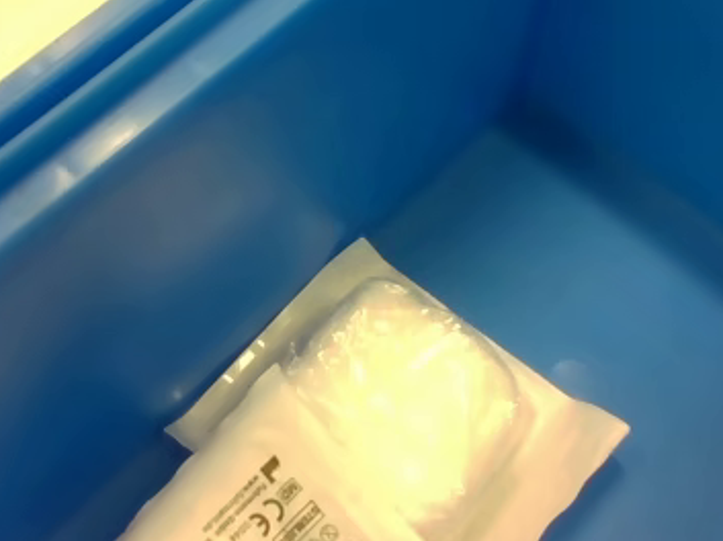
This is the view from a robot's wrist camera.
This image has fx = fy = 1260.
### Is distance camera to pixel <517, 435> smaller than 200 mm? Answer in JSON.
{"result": false}

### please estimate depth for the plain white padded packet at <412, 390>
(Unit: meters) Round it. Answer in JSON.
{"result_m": 0.27}

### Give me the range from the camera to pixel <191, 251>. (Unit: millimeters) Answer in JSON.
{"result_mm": 245}

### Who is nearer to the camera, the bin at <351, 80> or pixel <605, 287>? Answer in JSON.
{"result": "bin at <351, 80>"}

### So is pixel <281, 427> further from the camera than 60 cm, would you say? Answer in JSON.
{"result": false}

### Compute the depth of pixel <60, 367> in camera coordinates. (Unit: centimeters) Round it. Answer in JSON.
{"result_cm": 23}

